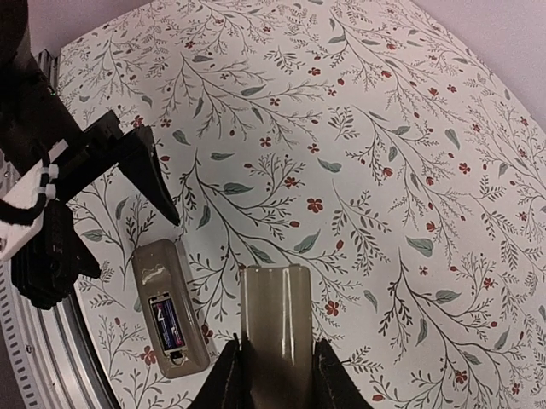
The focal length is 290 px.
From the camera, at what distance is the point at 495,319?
0.237 m

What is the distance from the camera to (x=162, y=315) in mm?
238

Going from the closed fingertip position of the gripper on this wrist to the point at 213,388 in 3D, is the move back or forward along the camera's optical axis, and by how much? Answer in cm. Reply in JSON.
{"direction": "back", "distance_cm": 3.1}

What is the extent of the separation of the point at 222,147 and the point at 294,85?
130mm

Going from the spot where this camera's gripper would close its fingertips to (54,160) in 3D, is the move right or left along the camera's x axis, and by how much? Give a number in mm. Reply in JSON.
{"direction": "left", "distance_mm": 138}

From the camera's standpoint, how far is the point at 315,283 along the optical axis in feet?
0.871

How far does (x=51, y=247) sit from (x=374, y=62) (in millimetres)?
434

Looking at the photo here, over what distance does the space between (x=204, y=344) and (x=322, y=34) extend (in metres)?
0.452

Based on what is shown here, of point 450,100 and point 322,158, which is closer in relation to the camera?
point 322,158

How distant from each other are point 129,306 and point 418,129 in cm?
39.2

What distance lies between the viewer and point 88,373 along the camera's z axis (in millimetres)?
230

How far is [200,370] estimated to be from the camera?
0.221m

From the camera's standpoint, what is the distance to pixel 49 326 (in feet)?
0.808

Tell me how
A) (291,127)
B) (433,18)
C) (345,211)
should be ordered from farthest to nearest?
(433,18) > (291,127) > (345,211)

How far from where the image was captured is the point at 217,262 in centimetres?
27.6

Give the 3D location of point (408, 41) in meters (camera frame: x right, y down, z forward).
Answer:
(0.225, -0.272, 0.403)

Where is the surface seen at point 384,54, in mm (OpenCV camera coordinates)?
(169, -227, 386)

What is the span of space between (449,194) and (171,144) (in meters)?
0.334

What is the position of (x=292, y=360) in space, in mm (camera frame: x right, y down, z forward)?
(5, 48, 80)

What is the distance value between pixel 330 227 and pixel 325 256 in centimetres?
3.1

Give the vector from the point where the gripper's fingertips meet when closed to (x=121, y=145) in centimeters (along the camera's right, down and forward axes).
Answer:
(-9.4, -8.7, 6.5)

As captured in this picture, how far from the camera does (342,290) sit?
0.262 meters

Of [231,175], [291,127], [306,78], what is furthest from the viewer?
[306,78]

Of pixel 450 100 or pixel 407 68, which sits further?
pixel 407 68

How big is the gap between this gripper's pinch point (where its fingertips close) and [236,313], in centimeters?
17.5

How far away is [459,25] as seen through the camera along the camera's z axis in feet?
1.325

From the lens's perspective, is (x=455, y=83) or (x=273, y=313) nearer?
(x=273, y=313)
